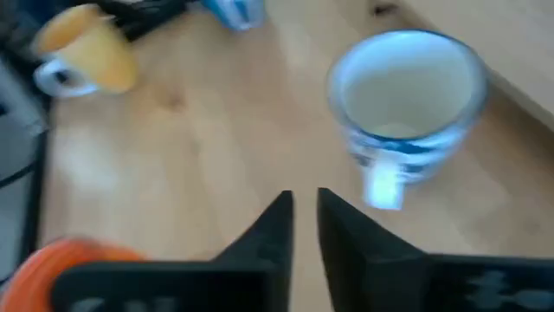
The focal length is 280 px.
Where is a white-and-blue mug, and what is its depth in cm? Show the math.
Pixel: (407, 81)
Edges: (344, 55), (449, 154)
Apparent size = sqrt((449 - 344)^2 + (154 - 55)^2) = 144 px
Physical size: about 9.2 cm
Distance from the camera = focal length * physical size / apparent size = 280 * 9.2 / 144 = 17.9 cm
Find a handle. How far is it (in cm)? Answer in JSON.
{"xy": [48, 83], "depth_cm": 38.8}
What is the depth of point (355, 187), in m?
0.256
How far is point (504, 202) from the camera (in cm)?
21.5
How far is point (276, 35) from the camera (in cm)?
38.0
